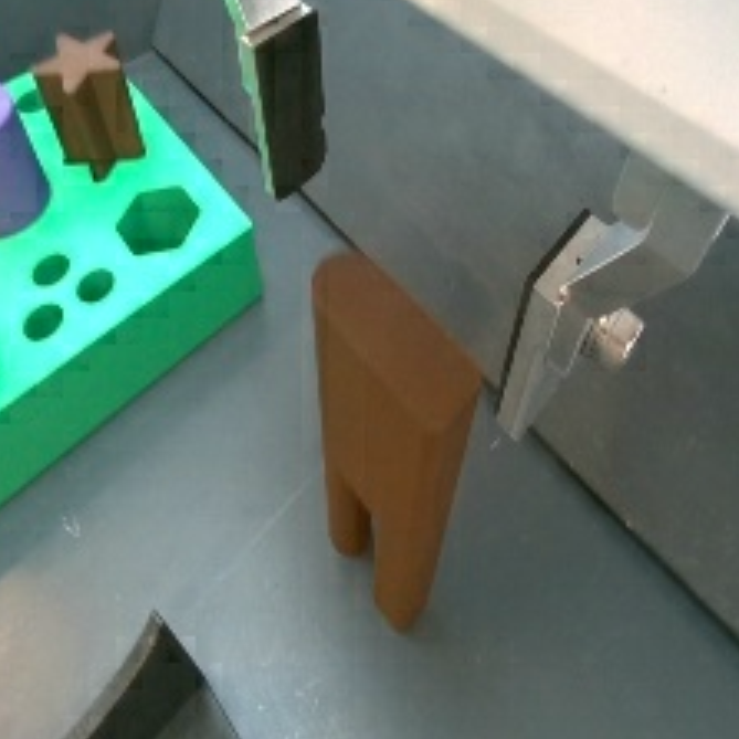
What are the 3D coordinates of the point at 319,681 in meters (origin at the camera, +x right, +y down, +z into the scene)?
(-0.025, 0.116, 0.256)

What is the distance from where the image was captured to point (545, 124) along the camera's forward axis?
309mm

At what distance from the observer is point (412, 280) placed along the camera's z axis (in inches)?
14.15

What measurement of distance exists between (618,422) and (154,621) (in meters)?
0.25

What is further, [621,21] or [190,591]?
[190,591]

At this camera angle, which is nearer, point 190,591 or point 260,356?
point 190,591

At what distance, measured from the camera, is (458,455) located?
173 mm

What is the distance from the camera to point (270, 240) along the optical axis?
0.40 m

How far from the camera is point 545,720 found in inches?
9.83

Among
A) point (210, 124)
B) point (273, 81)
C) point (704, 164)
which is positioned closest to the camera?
point (704, 164)

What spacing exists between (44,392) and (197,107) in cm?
27.1

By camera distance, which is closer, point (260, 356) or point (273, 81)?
point (273, 81)

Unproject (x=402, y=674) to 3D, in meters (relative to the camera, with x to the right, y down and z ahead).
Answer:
(0.017, 0.115, 0.258)

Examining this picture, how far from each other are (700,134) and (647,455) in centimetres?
25.2

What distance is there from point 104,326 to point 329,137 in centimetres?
19.7

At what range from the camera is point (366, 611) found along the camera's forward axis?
0.27 metres

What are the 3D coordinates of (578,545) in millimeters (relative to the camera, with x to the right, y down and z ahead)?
(118, 75, 290)

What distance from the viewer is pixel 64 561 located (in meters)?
0.28

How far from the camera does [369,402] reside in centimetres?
17.0

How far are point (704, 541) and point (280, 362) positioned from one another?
0.26 m

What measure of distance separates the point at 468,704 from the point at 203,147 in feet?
1.26

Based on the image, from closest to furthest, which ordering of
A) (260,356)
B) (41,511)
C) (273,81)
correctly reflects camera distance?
(273,81) → (41,511) → (260,356)

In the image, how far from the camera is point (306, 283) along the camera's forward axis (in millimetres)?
377
